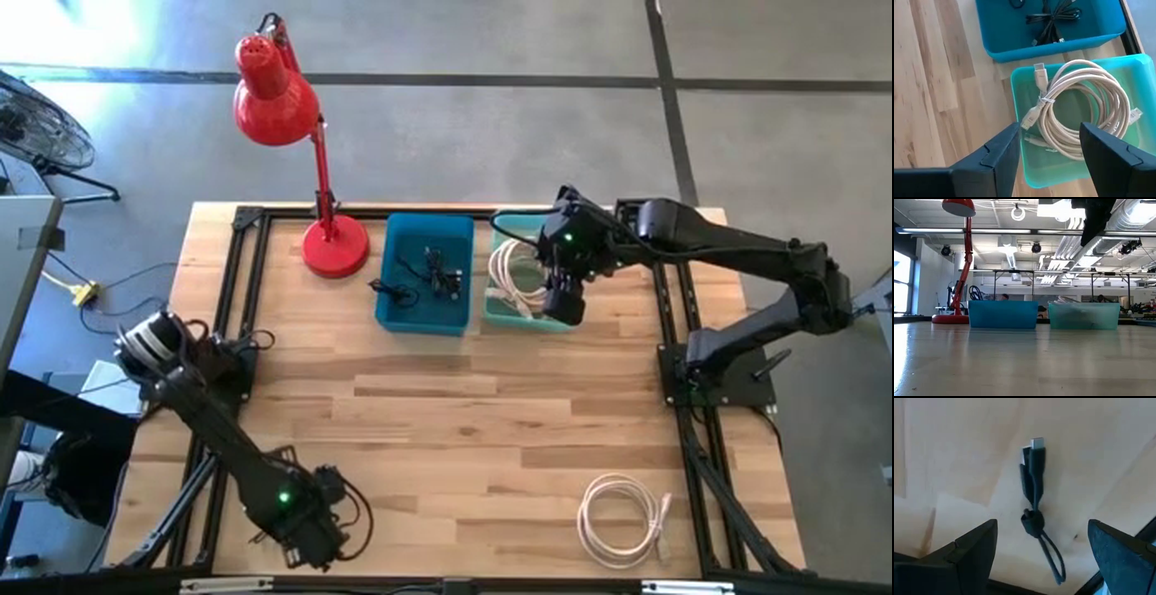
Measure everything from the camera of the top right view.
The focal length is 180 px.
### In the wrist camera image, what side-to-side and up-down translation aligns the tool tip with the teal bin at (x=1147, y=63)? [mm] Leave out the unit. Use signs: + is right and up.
[+192, +4]

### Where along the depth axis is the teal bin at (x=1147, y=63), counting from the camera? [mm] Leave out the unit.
320

